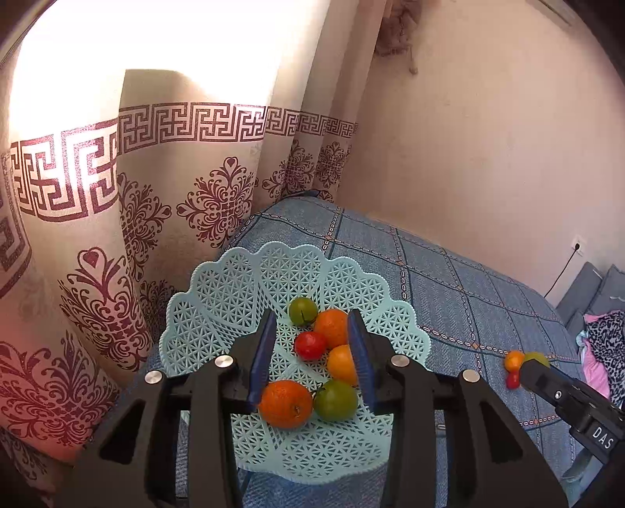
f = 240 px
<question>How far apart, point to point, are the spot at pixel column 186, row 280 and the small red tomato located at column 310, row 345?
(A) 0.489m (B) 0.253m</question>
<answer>B</answer>
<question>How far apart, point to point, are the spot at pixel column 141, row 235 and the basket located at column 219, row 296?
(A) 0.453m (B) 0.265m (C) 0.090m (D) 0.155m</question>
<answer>D</answer>
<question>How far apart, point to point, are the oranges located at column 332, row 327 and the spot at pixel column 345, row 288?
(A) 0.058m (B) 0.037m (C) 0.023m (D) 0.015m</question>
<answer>A</answer>
